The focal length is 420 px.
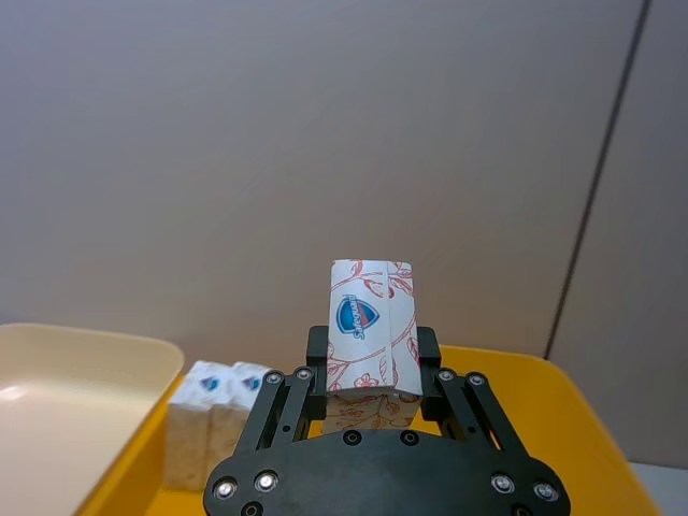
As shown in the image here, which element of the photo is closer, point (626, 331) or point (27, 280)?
point (626, 331)

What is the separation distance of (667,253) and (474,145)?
203mm

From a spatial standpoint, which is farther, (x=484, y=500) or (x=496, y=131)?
(x=496, y=131)

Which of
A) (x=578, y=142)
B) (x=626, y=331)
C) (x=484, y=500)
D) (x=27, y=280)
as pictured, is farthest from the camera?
(x=27, y=280)

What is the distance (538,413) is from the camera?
1.410 feet

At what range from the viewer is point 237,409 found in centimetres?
34.7

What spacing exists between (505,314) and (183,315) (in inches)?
13.25

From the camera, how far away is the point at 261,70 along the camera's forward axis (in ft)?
1.175

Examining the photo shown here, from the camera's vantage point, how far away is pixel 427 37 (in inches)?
13.23

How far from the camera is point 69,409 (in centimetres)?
46.2

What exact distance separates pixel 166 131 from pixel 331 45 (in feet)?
0.554

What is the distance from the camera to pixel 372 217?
1.298 ft

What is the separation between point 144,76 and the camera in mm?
369

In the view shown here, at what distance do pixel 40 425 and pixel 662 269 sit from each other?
0.637 m

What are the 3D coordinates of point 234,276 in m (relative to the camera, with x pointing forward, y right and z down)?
(0.432, -0.113, 0.019)

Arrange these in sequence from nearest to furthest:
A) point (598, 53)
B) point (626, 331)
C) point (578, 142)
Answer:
point (598, 53) → point (578, 142) → point (626, 331)

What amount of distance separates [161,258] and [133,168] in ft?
0.306

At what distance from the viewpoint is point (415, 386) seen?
148 mm

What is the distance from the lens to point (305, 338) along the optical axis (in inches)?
17.77

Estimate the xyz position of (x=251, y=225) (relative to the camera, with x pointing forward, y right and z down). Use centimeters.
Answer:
(41.1, -9.2, -3.2)

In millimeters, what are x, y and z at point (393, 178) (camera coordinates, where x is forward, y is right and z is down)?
(381, 43, -71)

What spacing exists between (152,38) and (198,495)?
0.404m

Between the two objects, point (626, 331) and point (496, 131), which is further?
point (626, 331)
